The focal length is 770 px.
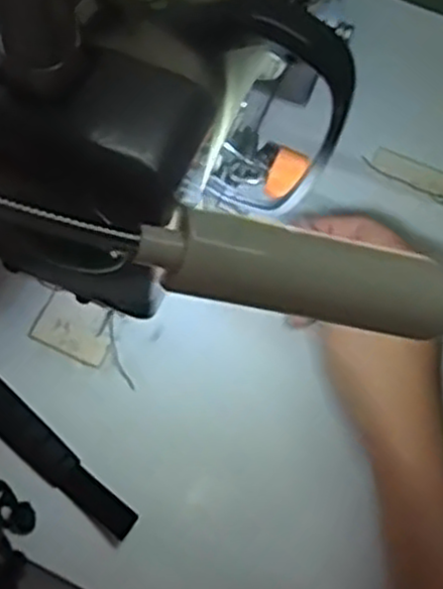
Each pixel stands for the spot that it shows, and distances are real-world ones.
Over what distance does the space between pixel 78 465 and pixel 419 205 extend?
0.774 ft

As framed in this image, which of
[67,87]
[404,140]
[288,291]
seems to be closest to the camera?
[67,87]

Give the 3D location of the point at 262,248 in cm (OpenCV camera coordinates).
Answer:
(1.0, -1.2, 20.0)

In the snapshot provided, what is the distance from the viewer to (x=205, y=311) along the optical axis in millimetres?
415

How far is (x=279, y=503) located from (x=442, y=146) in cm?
22.7

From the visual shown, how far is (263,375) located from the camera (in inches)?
16.02

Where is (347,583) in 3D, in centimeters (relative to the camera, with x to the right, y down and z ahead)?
(5.5, 12.6, 37.3)

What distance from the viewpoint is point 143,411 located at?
394mm

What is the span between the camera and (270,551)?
0.381 meters

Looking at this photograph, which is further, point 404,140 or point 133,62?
point 404,140

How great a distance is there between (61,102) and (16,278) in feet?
0.758

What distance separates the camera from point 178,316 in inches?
16.30

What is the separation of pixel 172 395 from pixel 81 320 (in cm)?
6.0

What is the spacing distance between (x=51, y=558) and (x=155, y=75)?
9.99 inches

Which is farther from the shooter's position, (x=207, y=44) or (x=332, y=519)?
(x=332, y=519)

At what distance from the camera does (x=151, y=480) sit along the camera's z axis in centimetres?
38.4

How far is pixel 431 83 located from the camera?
0.475 metres

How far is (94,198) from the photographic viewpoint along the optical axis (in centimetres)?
20.0

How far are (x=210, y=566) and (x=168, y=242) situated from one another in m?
0.231

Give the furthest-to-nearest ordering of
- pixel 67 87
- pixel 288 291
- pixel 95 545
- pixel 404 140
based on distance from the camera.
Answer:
1. pixel 404 140
2. pixel 95 545
3. pixel 288 291
4. pixel 67 87

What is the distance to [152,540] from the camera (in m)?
0.376

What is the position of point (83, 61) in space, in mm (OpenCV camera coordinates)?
(-35, -59, 186)

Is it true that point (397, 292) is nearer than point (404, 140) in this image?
Yes
